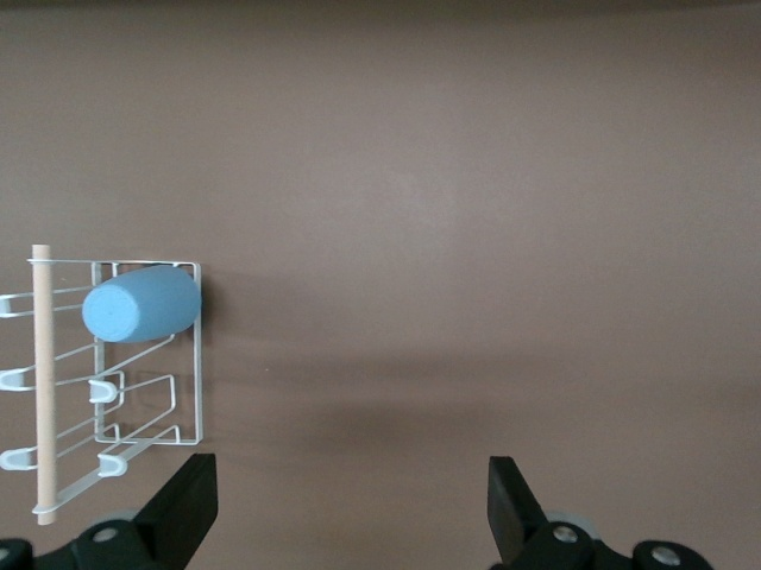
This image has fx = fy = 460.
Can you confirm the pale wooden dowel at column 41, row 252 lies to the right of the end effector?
no
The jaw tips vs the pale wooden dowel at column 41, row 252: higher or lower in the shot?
lower
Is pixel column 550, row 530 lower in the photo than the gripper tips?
yes
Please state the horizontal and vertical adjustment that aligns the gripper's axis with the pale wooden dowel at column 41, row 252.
29.0 centimetres to the left and 7.4 centimetres up
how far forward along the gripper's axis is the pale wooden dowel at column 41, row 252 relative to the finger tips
roughly 24.2 centimetres
